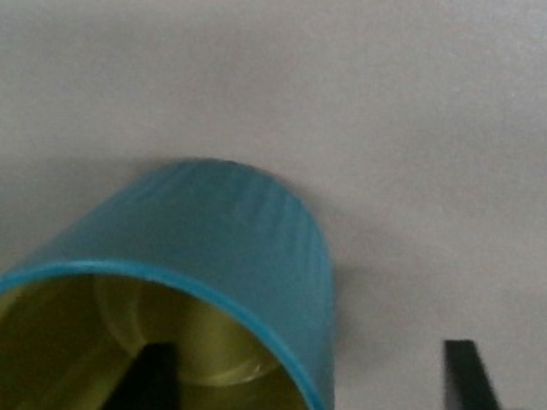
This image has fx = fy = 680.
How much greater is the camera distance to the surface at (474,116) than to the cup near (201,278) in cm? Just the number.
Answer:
6.2
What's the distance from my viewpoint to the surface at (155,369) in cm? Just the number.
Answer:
15.2
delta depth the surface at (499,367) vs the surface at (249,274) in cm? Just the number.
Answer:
7.0
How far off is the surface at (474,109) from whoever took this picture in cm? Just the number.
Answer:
19.3
